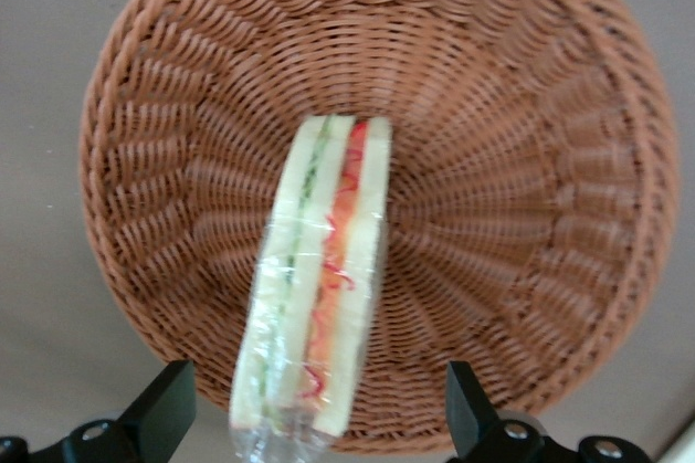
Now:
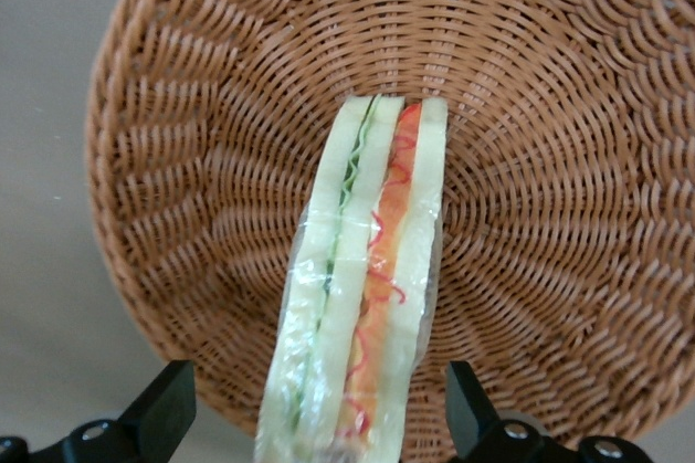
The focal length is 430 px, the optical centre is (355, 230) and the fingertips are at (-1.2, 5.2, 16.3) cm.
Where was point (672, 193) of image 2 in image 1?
[581, 194]
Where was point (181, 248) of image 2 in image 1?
[166, 249]
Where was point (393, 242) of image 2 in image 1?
[343, 240]
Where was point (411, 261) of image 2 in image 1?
[358, 255]
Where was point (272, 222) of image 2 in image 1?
[246, 225]
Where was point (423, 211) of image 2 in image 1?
[368, 213]
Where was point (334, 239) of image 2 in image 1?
[294, 238]
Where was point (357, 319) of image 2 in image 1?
[313, 303]
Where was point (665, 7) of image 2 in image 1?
[561, 45]
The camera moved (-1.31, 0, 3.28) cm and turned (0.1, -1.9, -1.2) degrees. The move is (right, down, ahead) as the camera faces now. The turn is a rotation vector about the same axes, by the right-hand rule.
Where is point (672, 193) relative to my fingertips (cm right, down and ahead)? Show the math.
Match in image 1: (581, 194)
Lens distortion: small
With the camera's turn undone = (581, 194) rotated by (-0.1, 1.9, 1.2) degrees = (600, 199)
Disparity in x = 600 - 672 = -72 px
Pixels from centre = 600 - 355 = 245 px
Depth = (focal length * move right - pixels from centre * move ahead) / disparity = (430 * (-1.31) - 245 * 3.28) / (-72) = (-563.3 - 803.6) / (-72) = -1366.9 / (-72) = 19.0 cm
Right of the camera = (x - centre x) * depth / focal length = (672 - 355) * 19.0 / 430 = 14.0 cm
Down from the camera = (y - centre y) * depth / focal length = (193 - 230) * 19.0 / 430 = -1.6 cm
From the fingertips = (right, down, depth) - fingertips = (14.0, -1.6, 19.0) - (-1.2, 5.2, 16.3) = (15.2, -6.8, 2.7) cm
Would closing now pinch that exact spot? no
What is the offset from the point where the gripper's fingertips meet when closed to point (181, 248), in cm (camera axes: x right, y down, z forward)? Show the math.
Match in image 1: (166, 249)
Lens distortion: small
With the camera's turn undone = (166, 249) rotated by (-0.1, 1.9, 1.2) degrees = (182, 246)
Disparity in y = 246 - 248 = -2 px, too small to triangulate
Depth: about 23.0 cm
Right of the camera = (x - centre x) * depth / focal length = (181 - 355) * 23.0 / 430 = -9.3 cm
Down from the camera = (y - centre y) * depth / focal length = (248 - 230) * 23.0 / 430 = 1.0 cm
From the fingertips = (right, down, depth) - fingertips = (-9.3, 1.0, 23.0) - (-1.2, 5.2, 16.3) = (-8.1, -4.2, 6.7) cm
Would closing now pinch that exact spot? no
